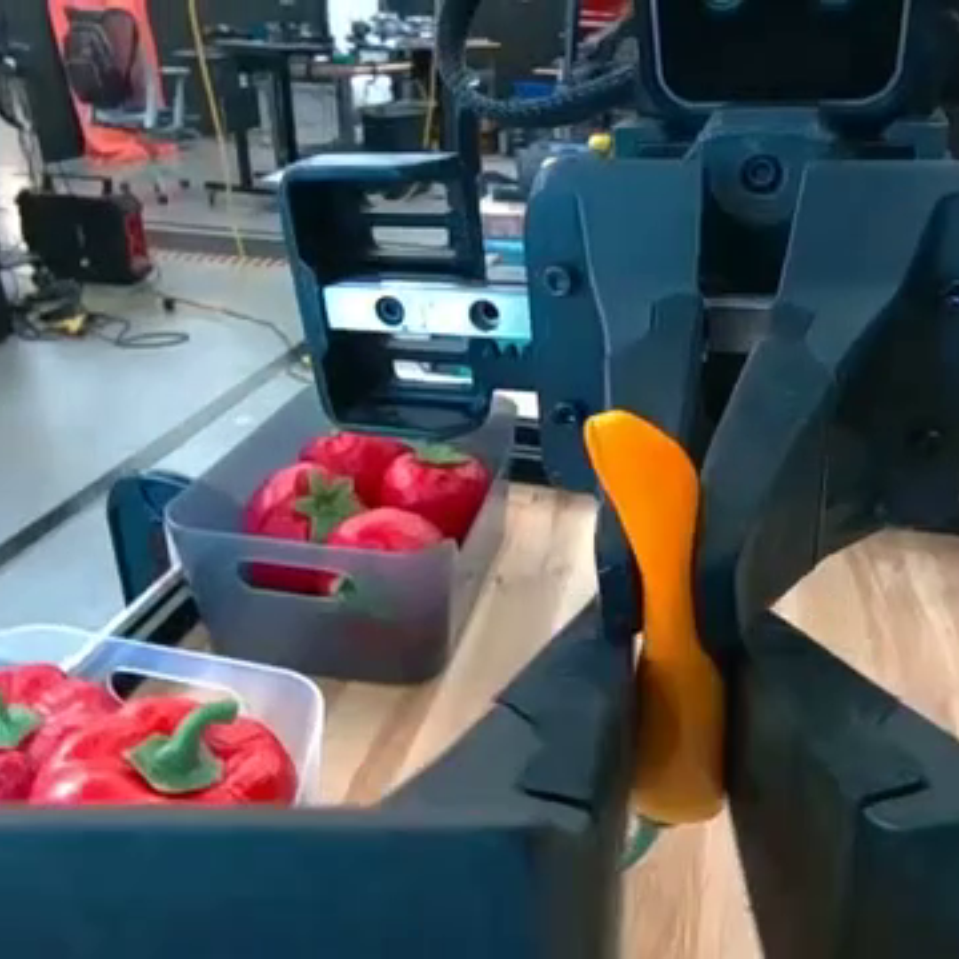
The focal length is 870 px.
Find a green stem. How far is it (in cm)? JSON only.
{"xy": [177, 763], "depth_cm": 26.2}
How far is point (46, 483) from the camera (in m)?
2.375
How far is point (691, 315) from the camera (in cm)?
11.8
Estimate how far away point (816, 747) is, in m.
0.066
